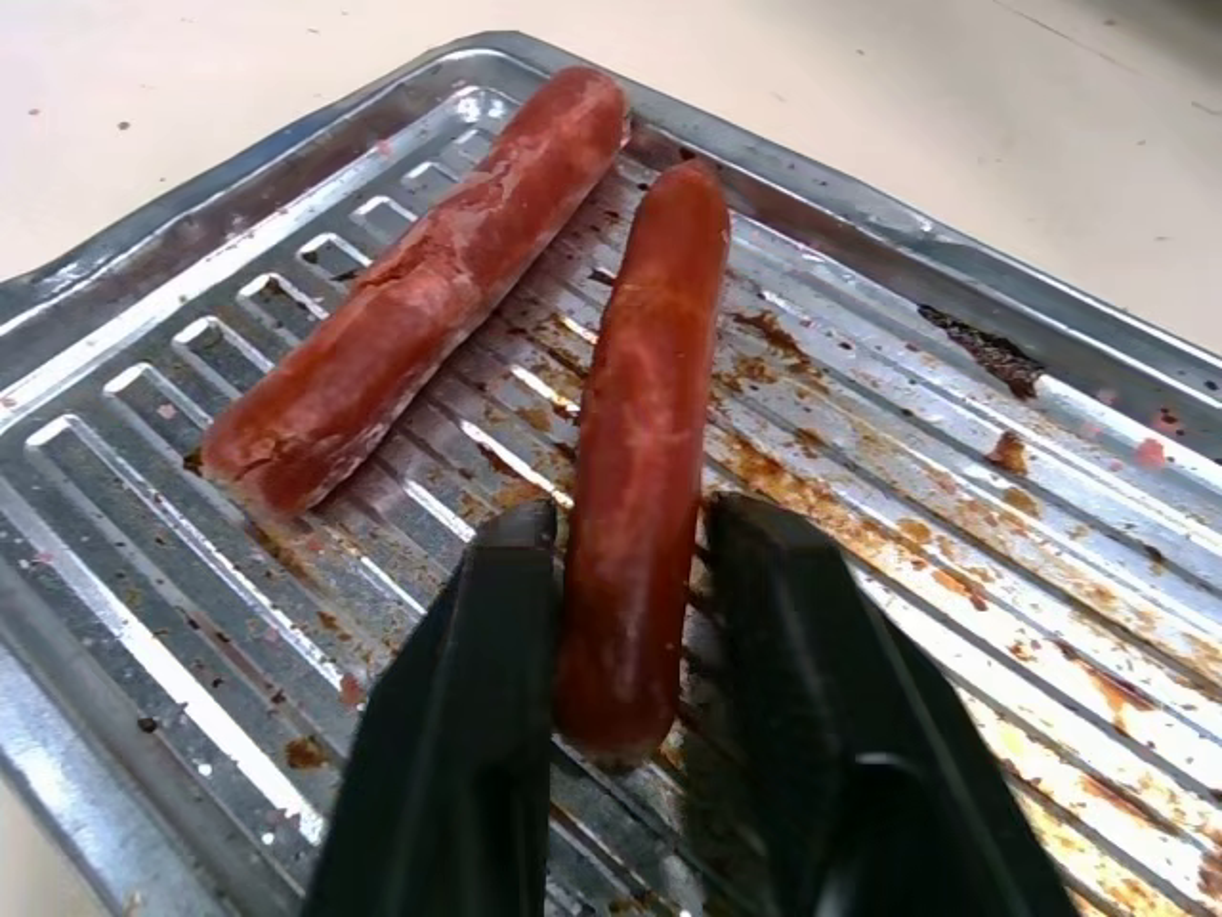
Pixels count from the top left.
Q: Determine the distance from the longer sausage to the tray. (in m)
A: 0.048
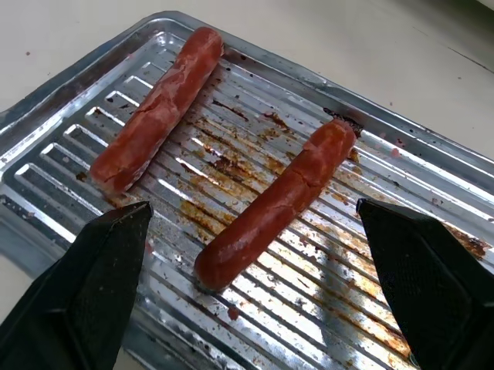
Q: Determine the distance from the tray to the sausage. (in m)
A: 0.117
